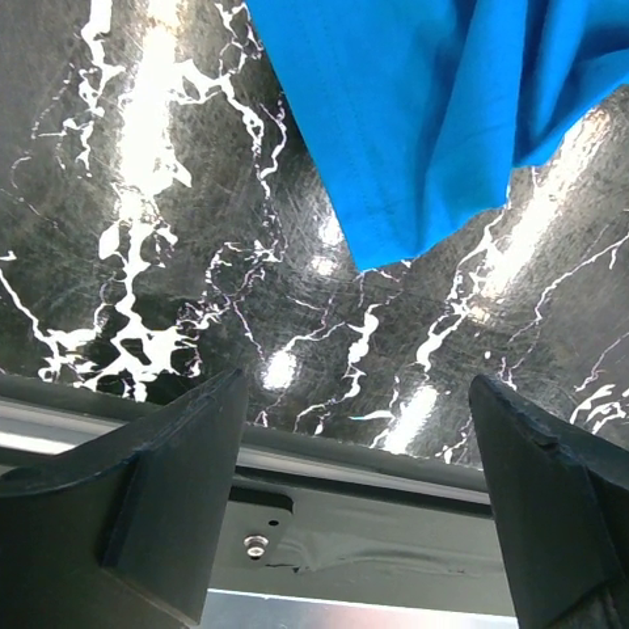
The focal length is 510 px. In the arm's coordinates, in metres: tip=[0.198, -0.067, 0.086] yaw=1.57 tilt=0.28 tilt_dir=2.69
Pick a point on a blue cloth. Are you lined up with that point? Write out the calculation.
Blue cloth: at (422, 98)
Going straight down, the gripper lands at: (337, 256)
Gap right in the image: about 0.031 m
Gap up in the image: about 0.063 m
Image right, in the arm's axes = (cos(yaw), sin(yaw)) = (cos(1.57), sin(1.57)) = (0.001, 1.000)
Image up, in the arm's axes = (-sin(yaw), cos(yaw)) = (-1.000, 0.001)
Move = gap right * image right + gap up * image up = 0.031 * (0.001, 1.000) + 0.063 * (-1.000, 0.001) = (-0.063, 0.031) m
New position = tip + move = (0.198, -0.067) + (-0.063, 0.031) = (0.135, -0.036) m
Distance to move = sqrt((-0.063)^2 + 0.031^2) = 0.070 m
Lined up (within 0.02 m)? 0.070 >= 0.02, so no
